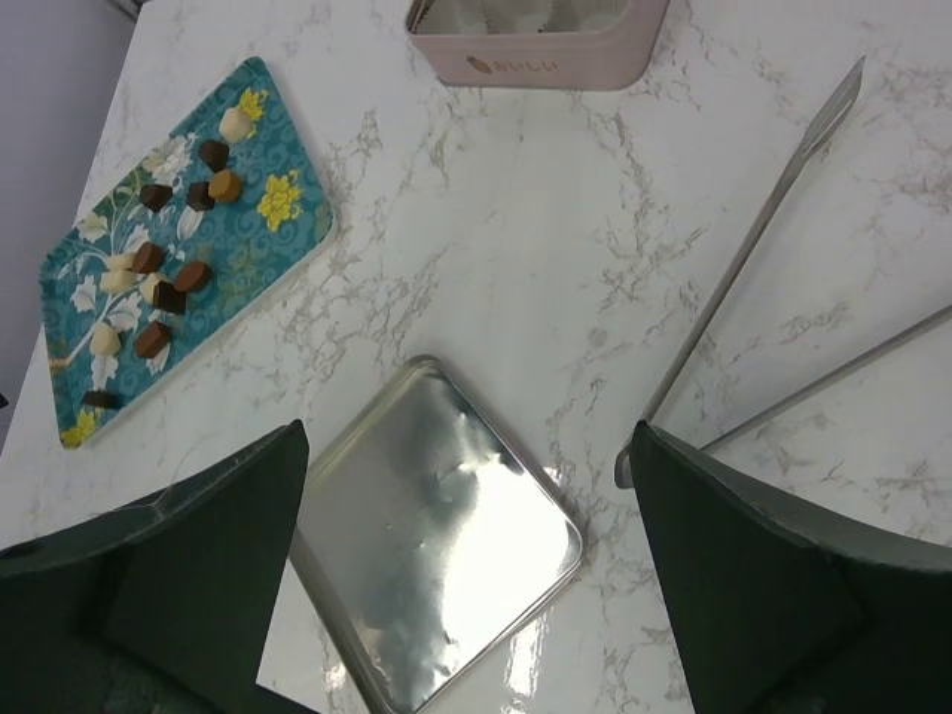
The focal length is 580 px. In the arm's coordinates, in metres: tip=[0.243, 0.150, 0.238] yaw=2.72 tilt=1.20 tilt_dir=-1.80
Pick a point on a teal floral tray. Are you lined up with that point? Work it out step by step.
Teal floral tray: at (275, 246)
Going straight down, the gripper lands at: (640, 492)
Gap right in the image ≈ -0.301 m
Gap up in the image ≈ 0.229 m
Image right, in the arm's axes = (cos(yaw), sin(yaw)) = (cos(2.72), sin(2.72)) = (-0.912, 0.409)
Image up, in the arm's axes = (-sin(yaw), cos(yaw)) = (-0.409, -0.912)
Move = gap right * image right + gap up * image up = -0.301 * (-0.912, 0.409) + 0.229 * (-0.409, -0.912) = (0.181, -0.332) m
Target = tip + move = (0.243, 0.150) + (0.181, -0.332) = (0.424, -0.182) m
Length of the move = sqrt(0.181^2 + (-0.332)^2) = 0.378 m
Lined up (within 0.02 m)? 0.378 >= 0.02, so no
